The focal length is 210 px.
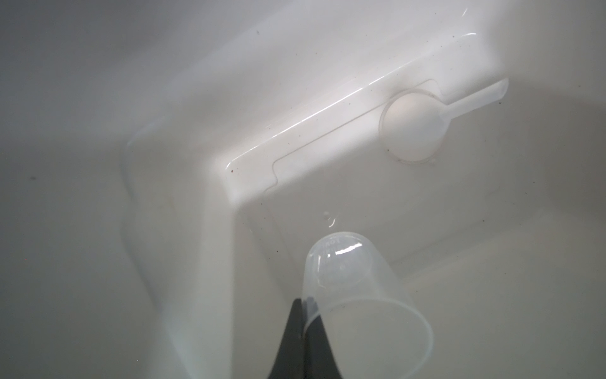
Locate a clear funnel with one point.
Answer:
(412, 128)

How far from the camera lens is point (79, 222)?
9.1 centimetres

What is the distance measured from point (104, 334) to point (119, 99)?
0.089 meters

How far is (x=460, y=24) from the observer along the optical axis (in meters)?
0.174

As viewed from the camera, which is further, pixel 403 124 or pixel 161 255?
pixel 403 124

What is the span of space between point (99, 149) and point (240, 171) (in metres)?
0.118

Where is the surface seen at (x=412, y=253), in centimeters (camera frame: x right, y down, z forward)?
(10.8, 6.0, 21.1)

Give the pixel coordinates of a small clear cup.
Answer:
(354,282)

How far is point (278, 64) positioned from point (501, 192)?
228 millimetres

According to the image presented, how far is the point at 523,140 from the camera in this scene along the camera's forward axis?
192mm

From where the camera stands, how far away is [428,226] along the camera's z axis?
208 millimetres

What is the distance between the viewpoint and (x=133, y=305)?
9.7 cm

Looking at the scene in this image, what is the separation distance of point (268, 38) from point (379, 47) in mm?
93

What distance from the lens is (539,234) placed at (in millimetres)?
204

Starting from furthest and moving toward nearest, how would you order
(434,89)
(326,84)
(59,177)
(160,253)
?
(434,89), (326,84), (160,253), (59,177)

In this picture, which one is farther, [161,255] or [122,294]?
[161,255]

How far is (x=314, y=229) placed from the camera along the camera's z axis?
216 millimetres

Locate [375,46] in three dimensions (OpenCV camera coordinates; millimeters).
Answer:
(49, -91, 145)

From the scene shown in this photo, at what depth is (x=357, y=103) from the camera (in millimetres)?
201
